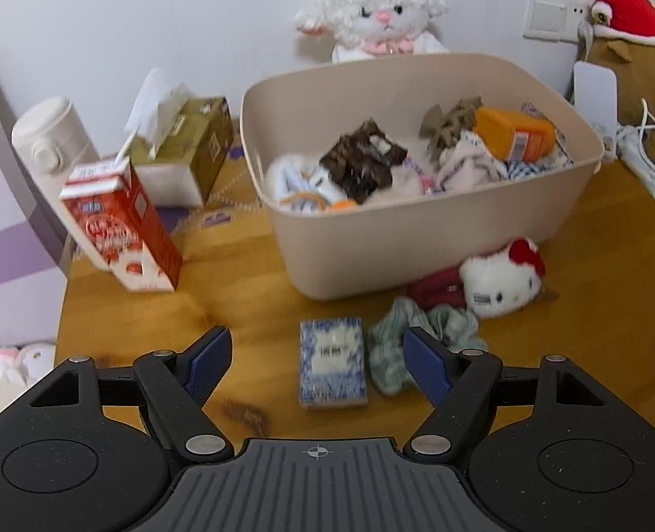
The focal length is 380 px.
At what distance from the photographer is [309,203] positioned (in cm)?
28.2

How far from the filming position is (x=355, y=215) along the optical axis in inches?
8.82

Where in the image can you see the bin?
(402, 235)

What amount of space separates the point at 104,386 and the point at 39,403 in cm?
2.0

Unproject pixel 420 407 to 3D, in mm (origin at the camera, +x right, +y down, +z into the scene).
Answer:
(67, 102, 256)

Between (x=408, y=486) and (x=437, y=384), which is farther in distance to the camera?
(x=437, y=384)

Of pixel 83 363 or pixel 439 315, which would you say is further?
pixel 439 315

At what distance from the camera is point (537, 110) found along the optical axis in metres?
0.326

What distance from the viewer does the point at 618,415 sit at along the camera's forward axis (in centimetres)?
6.0

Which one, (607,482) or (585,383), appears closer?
(607,482)

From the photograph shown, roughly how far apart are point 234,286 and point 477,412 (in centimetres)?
28.6

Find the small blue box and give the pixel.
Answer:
[333,361]

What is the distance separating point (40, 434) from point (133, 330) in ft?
0.942

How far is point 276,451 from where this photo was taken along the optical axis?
0.062 meters

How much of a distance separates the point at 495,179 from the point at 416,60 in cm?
15.7

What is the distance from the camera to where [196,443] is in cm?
6.3

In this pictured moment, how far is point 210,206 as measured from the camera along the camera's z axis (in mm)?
394

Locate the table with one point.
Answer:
(238, 266)

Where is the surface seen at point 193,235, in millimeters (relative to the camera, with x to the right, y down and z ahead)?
(-137, -31, 372)

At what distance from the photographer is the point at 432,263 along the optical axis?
0.925ft
